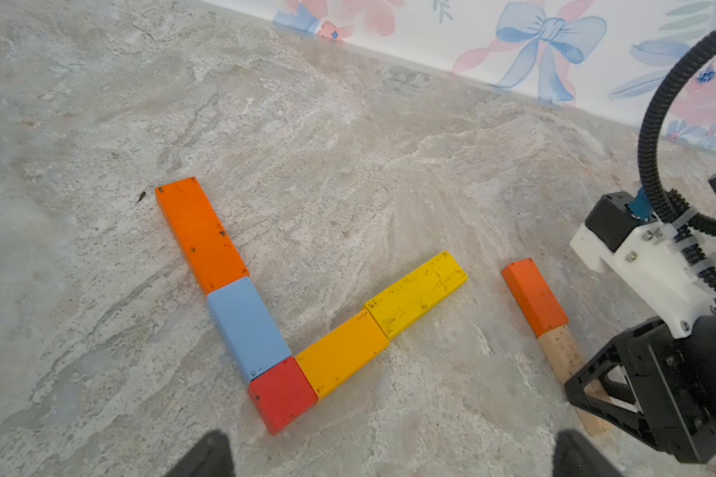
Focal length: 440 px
gripper lateral delta to the orange block at pixel (217, 265):
12.0 cm left.
forward reach from the fingertips to the orange block at pixel (217, 265):
18.0 cm.
